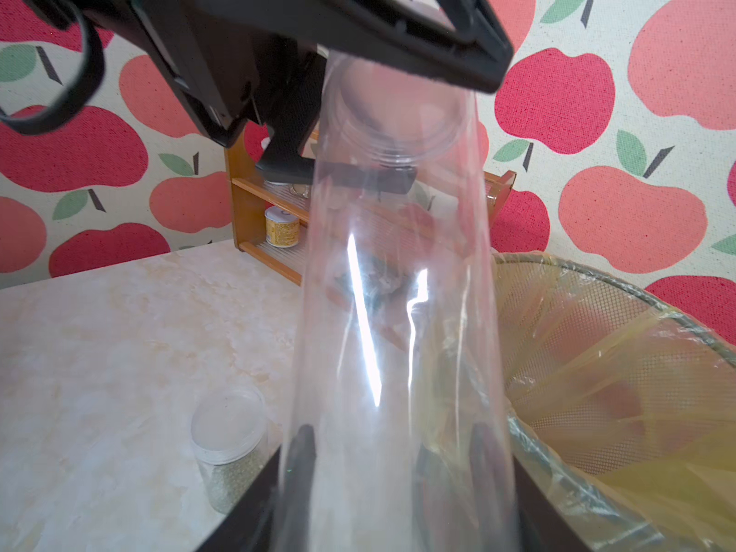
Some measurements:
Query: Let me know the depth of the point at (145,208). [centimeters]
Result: ~66.2 cm
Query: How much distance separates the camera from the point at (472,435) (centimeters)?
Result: ~7.7 cm
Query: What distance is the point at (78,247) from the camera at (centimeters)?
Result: ~62.7 cm
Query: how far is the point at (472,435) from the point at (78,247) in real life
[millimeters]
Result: ~802 mm
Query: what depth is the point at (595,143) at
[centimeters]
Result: ~45.5 cm
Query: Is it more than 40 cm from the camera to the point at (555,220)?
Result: yes
